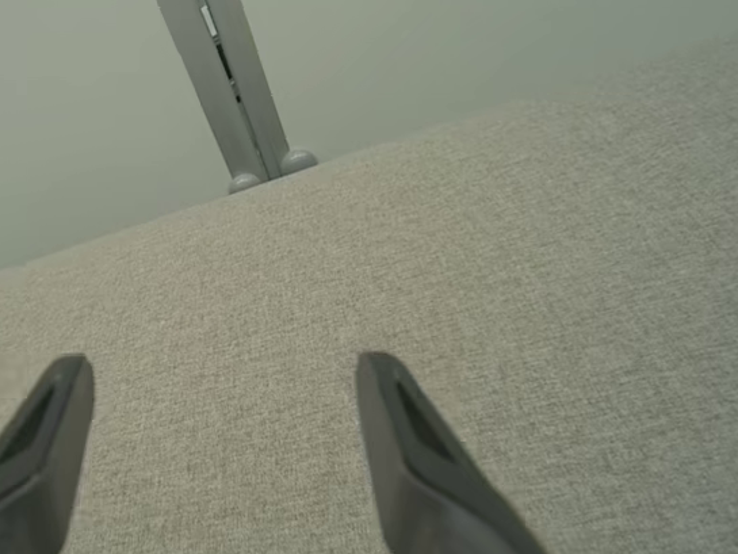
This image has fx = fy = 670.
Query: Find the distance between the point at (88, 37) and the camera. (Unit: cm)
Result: 56.8 centimeters
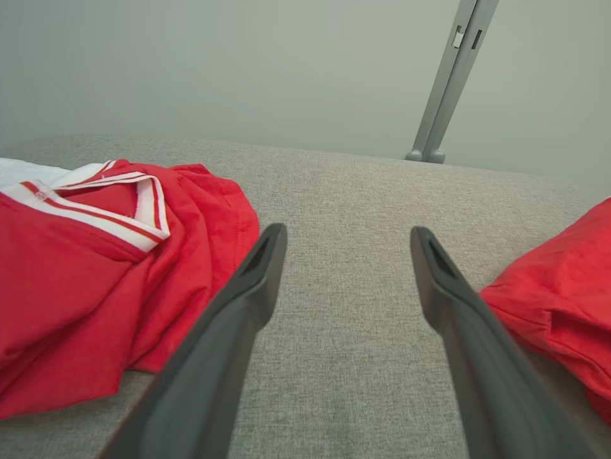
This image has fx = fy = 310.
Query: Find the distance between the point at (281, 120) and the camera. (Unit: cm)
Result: 59.9 centimeters
